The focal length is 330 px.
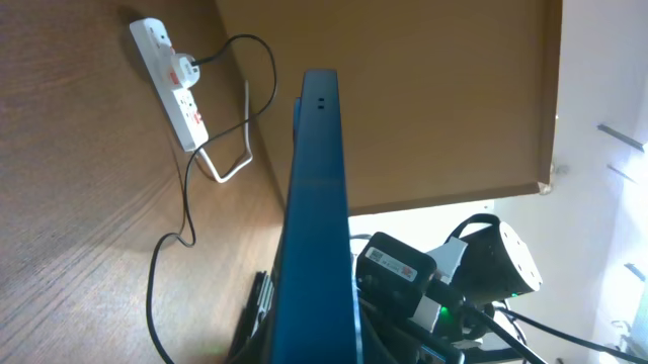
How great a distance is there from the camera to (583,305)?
348.5 cm

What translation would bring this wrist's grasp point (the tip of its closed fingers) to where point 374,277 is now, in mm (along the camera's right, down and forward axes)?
(32, 26, 110)

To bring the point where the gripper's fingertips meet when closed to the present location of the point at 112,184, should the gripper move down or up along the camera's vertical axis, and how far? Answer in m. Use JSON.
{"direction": "up", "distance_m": 0.031}

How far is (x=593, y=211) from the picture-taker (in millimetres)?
3047

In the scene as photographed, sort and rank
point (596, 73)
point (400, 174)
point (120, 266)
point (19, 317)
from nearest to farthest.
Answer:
point (19, 317) → point (120, 266) → point (400, 174) → point (596, 73)

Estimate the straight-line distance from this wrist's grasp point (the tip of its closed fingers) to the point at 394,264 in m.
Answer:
0.112

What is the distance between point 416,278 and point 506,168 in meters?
0.902

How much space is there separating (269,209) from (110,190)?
55.3 centimetres

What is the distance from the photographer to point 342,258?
0.245ft

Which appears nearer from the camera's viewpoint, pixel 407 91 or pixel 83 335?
pixel 83 335

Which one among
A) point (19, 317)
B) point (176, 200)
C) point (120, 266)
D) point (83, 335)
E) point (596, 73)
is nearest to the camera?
point (19, 317)

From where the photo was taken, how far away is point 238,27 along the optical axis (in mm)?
831

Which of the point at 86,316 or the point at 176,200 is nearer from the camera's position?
the point at 86,316

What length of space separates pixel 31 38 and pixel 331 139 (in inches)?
15.42

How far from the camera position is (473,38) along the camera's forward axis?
2.603ft

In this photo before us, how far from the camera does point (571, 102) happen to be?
268.2 centimetres

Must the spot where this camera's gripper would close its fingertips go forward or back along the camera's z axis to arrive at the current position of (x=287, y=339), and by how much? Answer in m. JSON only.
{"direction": "back", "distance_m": 0.035}

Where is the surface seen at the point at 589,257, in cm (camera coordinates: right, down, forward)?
(264.5, 74.6, 324.2)

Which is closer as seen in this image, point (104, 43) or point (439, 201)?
point (104, 43)

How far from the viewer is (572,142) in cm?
281.2

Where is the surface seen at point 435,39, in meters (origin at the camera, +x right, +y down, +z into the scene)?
(0.272, -0.350, 0.800)

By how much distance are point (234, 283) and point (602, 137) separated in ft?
11.062

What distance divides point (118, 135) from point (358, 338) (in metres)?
0.455

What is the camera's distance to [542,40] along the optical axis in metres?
0.785

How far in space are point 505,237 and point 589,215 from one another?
12.054ft

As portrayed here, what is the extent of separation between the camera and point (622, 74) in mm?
2563

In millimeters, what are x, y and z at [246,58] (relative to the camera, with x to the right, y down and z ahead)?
(-207, -330, 868)
